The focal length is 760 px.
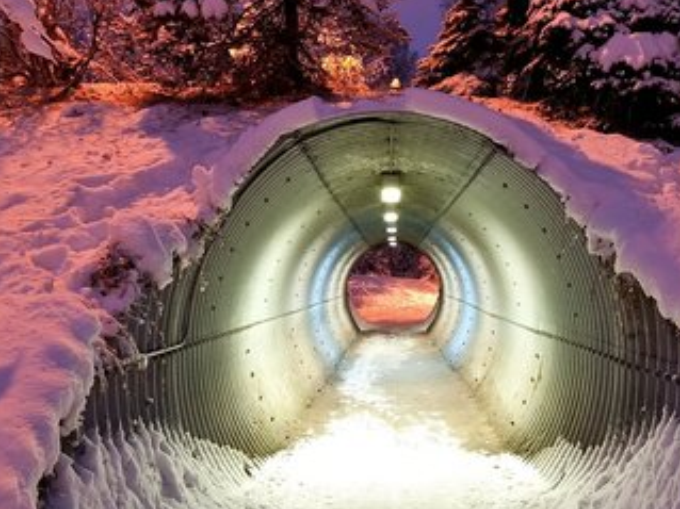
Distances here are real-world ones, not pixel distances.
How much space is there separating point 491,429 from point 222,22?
24.6 ft

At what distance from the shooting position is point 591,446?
21.8 feet

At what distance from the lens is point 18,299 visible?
5.51 m

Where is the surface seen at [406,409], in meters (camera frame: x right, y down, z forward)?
(1.04, 2.40, 11.81)

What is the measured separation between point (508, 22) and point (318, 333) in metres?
15.5

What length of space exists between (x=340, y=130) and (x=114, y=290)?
3.23 metres

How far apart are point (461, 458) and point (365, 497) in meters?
1.83

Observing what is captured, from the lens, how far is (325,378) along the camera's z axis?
563 inches

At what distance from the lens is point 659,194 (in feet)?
21.9

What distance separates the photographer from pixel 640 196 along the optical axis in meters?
6.48

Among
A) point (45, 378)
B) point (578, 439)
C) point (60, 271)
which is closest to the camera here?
point (45, 378)

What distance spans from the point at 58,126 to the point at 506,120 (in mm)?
6180

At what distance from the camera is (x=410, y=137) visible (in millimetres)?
8824

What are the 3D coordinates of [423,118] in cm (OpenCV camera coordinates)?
(85, -139, 765)

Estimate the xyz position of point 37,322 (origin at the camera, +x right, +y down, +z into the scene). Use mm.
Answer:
(-2005, 449, 5232)

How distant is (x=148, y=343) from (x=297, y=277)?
7046 mm

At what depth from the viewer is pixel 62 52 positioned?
439 inches

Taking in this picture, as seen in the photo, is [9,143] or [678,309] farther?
[9,143]

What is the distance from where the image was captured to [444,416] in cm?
1121

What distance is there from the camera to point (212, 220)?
6846 mm

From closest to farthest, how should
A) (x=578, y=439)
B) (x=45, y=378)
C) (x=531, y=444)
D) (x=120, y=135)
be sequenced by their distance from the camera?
1. (x=45, y=378)
2. (x=578, y=439)
3. (x=531, y=444)
4. (x=120, y=135)

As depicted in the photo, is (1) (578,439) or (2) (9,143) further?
(2) (9,143)

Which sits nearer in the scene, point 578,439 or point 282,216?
point 578,439
